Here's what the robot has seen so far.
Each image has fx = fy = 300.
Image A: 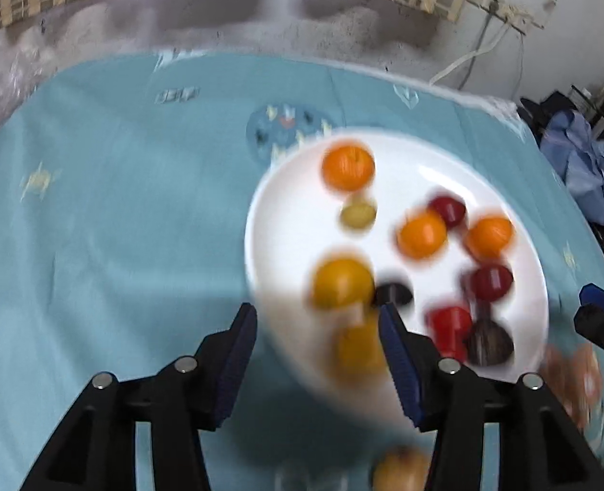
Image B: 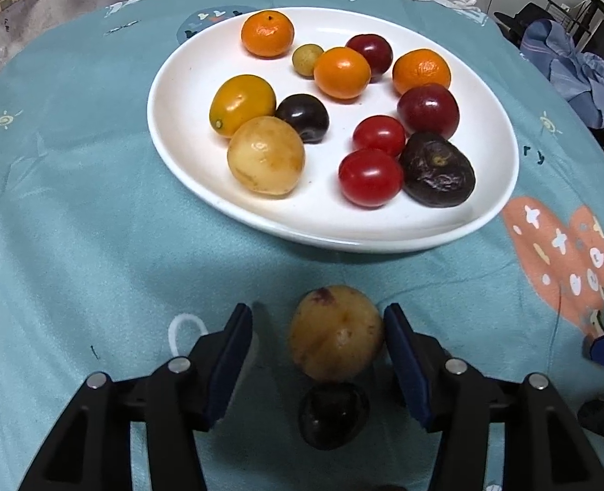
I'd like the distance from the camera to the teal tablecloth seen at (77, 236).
13.5 centimetres
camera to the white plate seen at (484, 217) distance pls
12.5 centimetres
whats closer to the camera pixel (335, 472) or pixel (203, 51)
pixel (335, 472)
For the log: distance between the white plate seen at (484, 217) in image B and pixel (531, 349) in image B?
9.0 centimetres
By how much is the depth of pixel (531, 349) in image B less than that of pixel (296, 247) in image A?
7.9 centimetres
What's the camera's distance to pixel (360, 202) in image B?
14.3 centimetres
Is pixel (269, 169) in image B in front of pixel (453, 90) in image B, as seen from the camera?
yes
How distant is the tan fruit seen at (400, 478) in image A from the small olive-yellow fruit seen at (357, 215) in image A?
18.1 centimetres
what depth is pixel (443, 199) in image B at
14.5 centimetres
